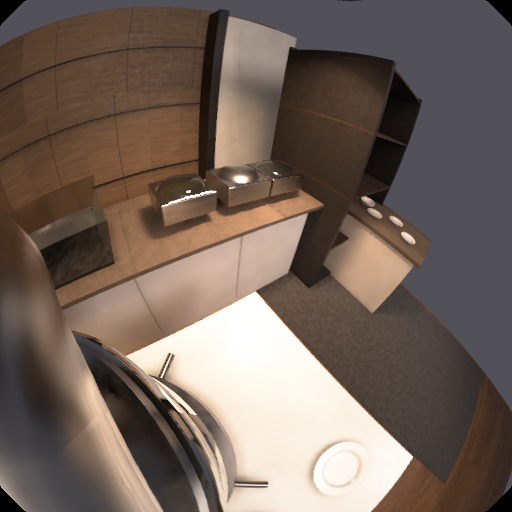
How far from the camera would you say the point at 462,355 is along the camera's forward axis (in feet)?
5.16

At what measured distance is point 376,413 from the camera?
123.0 centimetres

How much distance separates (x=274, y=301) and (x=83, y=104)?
3.05m

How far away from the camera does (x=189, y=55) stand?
158.1 centimetres

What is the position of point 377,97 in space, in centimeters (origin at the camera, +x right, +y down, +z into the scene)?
(78.3, -102.1, 89.6)

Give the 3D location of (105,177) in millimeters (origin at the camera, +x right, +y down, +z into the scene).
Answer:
(-1905, -994, 2013)

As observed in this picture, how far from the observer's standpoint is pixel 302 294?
212.5 cm

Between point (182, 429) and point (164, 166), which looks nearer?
point (182, 429)

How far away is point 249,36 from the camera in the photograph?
1.60m

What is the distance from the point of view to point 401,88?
104.0cm

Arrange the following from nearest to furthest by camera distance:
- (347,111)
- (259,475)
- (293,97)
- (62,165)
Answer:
(259,475) → (347,111) → (293,97) → (62,165)

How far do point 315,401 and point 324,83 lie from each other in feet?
6.43

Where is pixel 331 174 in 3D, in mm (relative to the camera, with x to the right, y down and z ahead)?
(592, -639, 1468)

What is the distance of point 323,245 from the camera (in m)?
1.81

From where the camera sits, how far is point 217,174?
4.269ft

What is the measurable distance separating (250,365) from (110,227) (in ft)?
3.87

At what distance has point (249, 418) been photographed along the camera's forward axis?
0.61 m

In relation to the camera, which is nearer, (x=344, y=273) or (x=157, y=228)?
(x=157, y=228)

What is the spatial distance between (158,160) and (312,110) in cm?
204.4

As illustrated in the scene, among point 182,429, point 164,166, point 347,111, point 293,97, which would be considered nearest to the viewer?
point 182,429

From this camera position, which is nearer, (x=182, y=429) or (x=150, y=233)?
(x=182, y=429)

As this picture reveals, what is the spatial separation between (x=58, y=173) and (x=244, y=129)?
261.1 centimetres

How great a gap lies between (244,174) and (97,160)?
2.02 m
